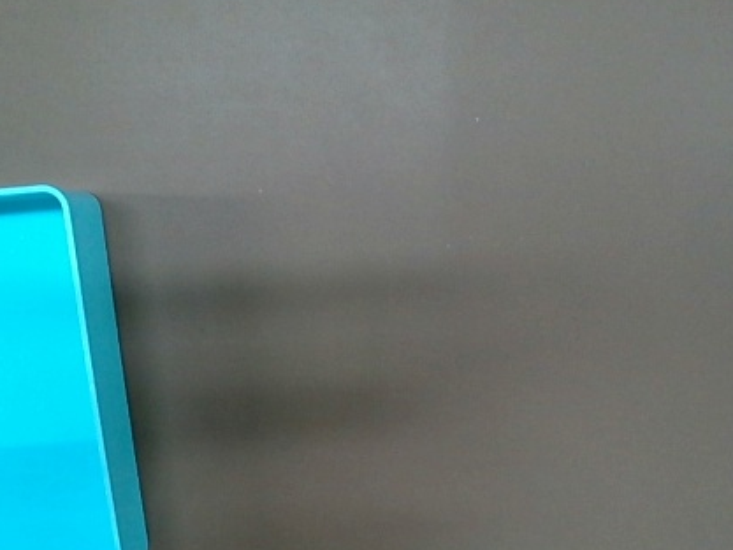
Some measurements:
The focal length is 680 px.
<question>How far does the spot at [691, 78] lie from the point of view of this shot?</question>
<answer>52.3 cm</answer>
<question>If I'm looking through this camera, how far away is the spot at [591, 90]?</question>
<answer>51.7 cm</answer>
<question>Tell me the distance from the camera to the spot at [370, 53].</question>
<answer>49.5 cm</answer>
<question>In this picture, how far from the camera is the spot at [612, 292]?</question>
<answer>54.6 cm</answer>
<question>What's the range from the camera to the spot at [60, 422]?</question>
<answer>51.7 cm</answer>
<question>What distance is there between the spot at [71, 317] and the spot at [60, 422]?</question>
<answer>8.8 cm</answer>
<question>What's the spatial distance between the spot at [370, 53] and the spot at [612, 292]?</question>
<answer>25.9 cm</answer>
